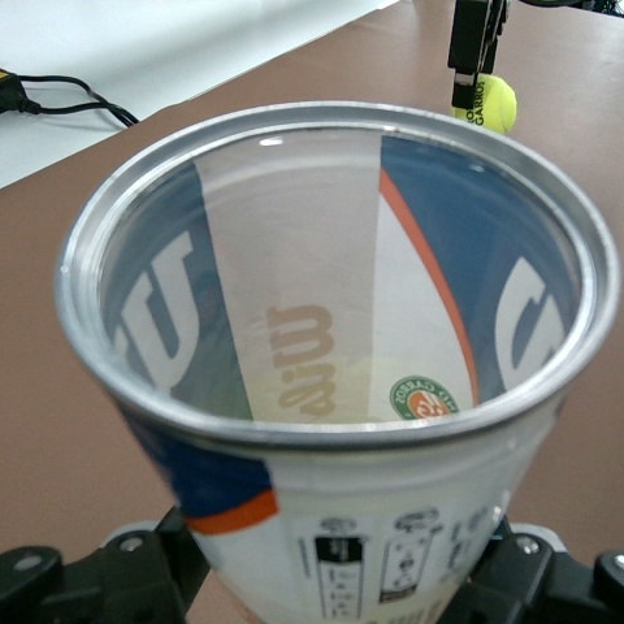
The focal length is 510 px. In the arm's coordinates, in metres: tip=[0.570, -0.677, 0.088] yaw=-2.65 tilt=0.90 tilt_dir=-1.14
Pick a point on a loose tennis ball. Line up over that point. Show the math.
Loose tennis ball: at (490, 102)
Going straight down, the gripper lands at: (341, 598)
Offset right in the picture ≈ 0.131 m
Offset up in the picture ≈ 0.422 m
Picture right, in the arm's axes = (cos(yaw), sin(yaw)) = (cos(-2.65), sin(-2.65)) = (-0.882, -0.472)
Picture up, in the arm's axes = (-sin(yaw), cos(yaw)) = (0.472, -0.882)
Move = offset right * picture right + offset up * picture up = 0.131 * (-0.882, -0.472) + 0.422 * (0.472, -0.882) = (0.084, -0.434) m
Target = tip + move = (0.570, -0.677) + (0.084, -0.434) = (0.654, -1.111) m
Length of the move = sqrt(0.084^2 + (-0.434)^2) = 0.442 m
Lined up already (within 0.02 m)? 0.442 >= 0.02, so no
